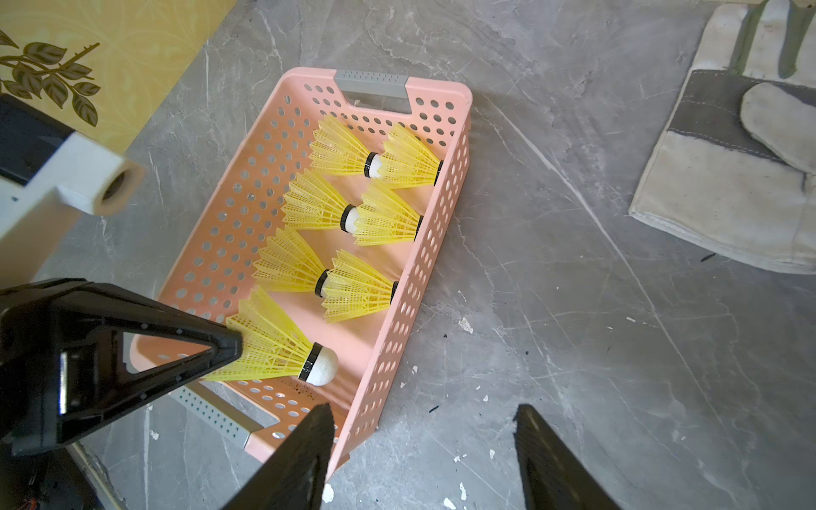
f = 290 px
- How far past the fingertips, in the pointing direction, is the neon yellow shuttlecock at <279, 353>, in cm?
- 7.2 centimeters.
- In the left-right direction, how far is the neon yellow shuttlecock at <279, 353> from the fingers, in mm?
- Left: 87 millimeters.
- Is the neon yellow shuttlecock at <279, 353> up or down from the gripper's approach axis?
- Down.
